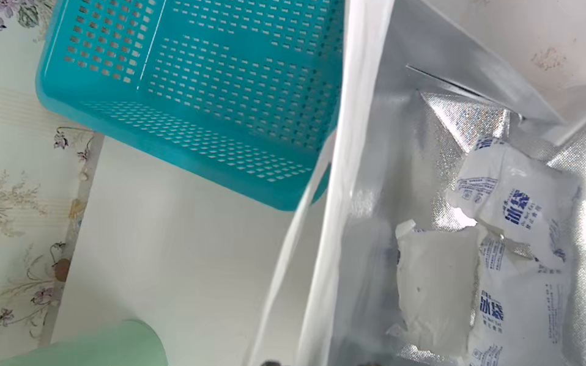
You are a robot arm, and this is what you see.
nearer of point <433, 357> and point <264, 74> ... point <433, 357>
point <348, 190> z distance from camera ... 11 cm
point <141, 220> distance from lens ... 52 cm
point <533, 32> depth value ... 34 cm
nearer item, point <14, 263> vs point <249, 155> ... point <249, 155>
